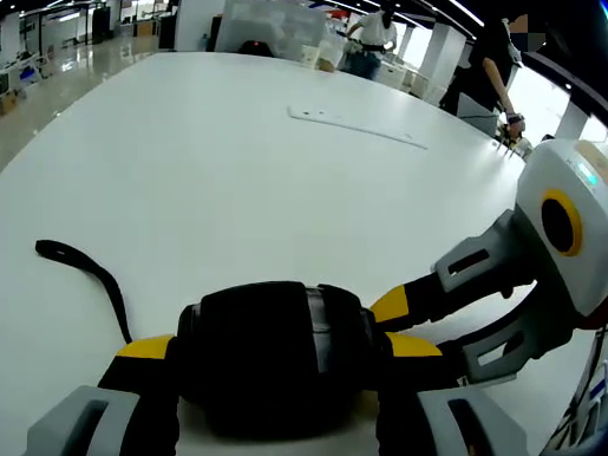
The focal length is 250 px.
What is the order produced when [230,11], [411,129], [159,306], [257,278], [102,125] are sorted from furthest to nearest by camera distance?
1. [230,11]
2. [411,129]
3. [102,125]
4. [257,278]
5. [159,306]

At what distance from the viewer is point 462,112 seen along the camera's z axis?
3.507 feet

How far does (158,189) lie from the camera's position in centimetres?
20.8

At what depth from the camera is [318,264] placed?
0.200 m

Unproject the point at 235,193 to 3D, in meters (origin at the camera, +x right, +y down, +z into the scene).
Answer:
(-0.065, -0.033, 0.230)

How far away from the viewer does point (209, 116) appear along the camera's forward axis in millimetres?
329

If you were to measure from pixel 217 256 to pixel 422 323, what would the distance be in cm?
14.9

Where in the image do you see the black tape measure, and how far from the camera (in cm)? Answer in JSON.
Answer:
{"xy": [268, 331], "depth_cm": 7.3}

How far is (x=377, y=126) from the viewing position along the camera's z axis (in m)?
0.469

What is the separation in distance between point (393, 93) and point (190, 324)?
101.3 cm

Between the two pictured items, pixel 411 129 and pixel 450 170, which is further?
pixel 411 129

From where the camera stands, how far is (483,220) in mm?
341

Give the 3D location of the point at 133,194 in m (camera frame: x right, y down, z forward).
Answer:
(-0.161, -0.031, 0.196)

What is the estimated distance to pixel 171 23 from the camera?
307.2 cm

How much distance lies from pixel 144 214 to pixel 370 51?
2.856 metres

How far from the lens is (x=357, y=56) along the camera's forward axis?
7.203 feet

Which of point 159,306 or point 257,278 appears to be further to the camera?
point 257,278

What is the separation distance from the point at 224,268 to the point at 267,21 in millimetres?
1050
